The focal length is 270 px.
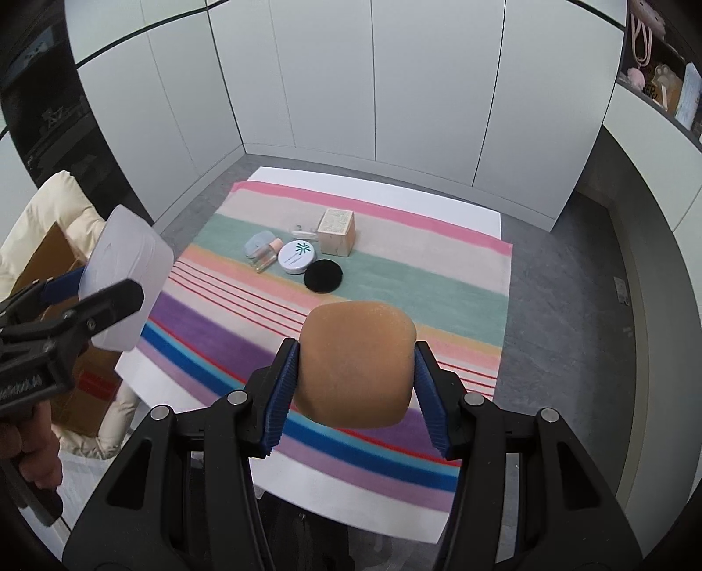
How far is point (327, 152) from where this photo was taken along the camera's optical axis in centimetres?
127.1

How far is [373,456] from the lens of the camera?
251 mm

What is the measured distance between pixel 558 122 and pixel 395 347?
106.7 centimetres

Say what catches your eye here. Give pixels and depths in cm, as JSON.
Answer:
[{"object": "tan makeup sponge", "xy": [355, 364], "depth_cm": 10.5}, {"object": "striped desk", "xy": [438, 280], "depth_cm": 37.6}]

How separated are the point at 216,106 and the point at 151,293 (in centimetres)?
154.0

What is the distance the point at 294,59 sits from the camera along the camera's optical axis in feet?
2.915

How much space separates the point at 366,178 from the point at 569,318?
3.616ft

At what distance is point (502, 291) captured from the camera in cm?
35.7

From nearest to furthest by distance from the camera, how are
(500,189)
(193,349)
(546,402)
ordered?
(193,349) < (546,402) < (500,189)

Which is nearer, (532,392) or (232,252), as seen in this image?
(232,252)

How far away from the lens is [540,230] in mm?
1017

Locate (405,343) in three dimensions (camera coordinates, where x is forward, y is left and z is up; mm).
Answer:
(108, -22, -28)

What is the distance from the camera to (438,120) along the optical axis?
894 mm

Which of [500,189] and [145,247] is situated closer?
[145,247]

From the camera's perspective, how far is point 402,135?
3.369 ft

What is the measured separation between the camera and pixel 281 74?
38.32 inches

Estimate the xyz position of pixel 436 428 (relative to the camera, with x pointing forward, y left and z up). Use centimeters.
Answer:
(7.3, -2.7, -4.8)

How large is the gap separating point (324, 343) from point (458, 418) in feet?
0.205
